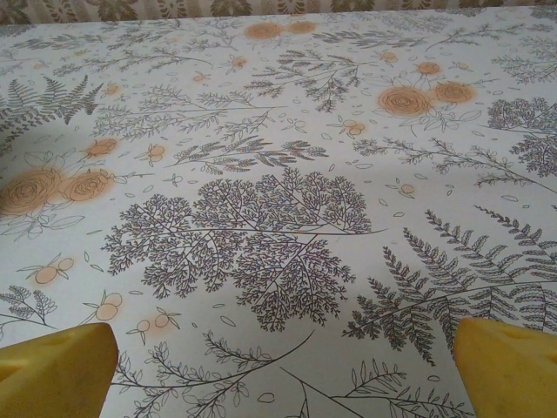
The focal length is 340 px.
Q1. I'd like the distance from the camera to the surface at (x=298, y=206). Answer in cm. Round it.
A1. 21

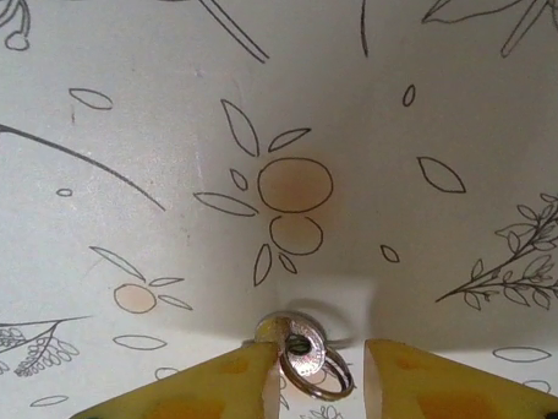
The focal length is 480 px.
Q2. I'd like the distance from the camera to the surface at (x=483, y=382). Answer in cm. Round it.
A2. 7

